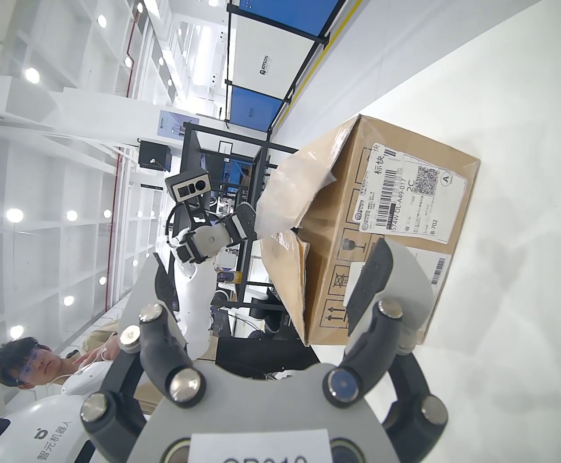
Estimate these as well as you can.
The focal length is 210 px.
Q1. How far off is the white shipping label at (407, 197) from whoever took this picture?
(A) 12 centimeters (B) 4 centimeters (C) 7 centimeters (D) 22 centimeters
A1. (D) 22 centimeters

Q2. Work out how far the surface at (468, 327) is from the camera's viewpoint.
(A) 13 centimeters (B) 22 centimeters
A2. (B) 22 centimeters

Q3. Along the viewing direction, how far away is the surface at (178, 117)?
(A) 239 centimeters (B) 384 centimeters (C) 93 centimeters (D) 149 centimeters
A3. (B) 384 centimeters

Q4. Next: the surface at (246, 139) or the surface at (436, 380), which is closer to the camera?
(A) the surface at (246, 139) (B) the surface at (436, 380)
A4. (B) the surface at (436, 380)

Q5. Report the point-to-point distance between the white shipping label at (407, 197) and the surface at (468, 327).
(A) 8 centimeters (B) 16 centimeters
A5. (B) 16 centimeters

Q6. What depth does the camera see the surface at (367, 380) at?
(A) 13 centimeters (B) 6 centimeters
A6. (B) 6 centimeters

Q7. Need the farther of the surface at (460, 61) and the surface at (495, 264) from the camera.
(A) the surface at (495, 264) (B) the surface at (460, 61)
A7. (B) the surface at (460, 61)

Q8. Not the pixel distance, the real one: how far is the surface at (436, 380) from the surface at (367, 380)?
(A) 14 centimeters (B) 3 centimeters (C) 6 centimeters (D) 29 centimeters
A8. (D) 29 centimeters

